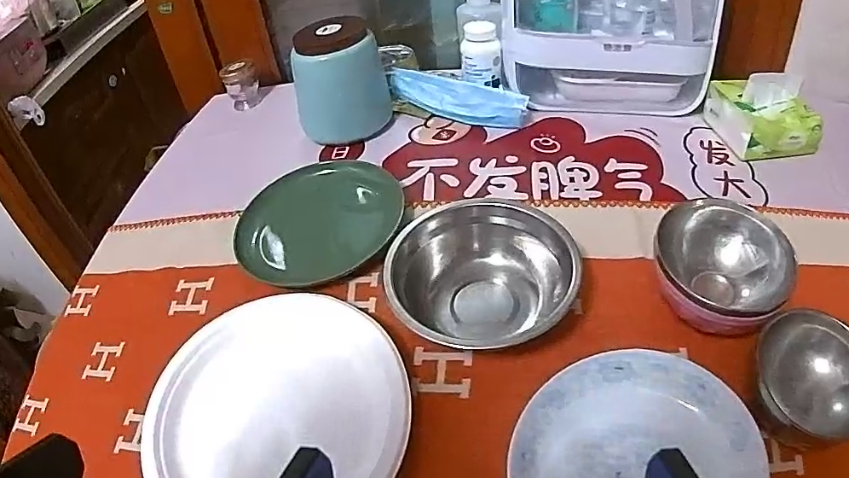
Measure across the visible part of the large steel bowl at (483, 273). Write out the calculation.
Physical size ≈ 15.5 cm
Opposite edges: (382, 275), (582, 275)
Size in the image = 582 - 382 = 200 px
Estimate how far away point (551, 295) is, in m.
0.416
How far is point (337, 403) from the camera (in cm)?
38.8
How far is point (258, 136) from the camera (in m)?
0.632
